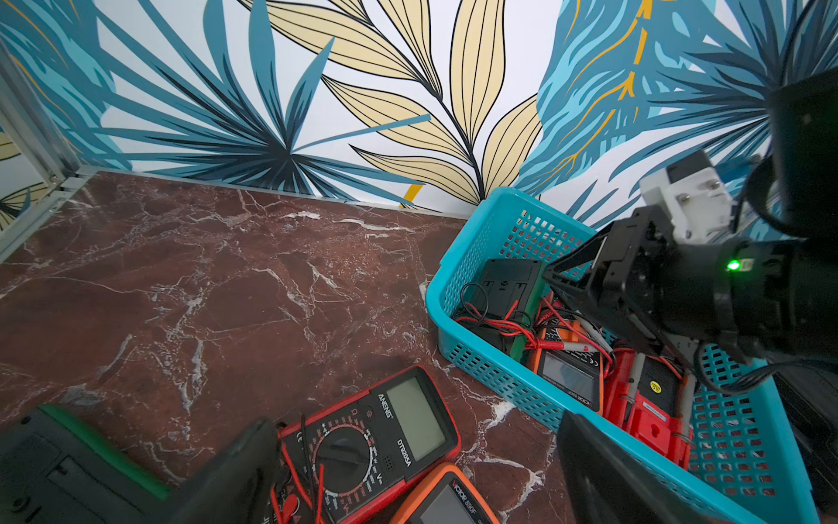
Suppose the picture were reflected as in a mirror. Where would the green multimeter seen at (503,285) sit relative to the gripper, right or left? left
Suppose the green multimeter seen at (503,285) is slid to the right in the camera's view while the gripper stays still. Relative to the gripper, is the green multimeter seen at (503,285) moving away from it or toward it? away from it
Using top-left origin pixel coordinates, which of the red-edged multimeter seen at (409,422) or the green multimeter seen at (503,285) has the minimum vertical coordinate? the green multimeter
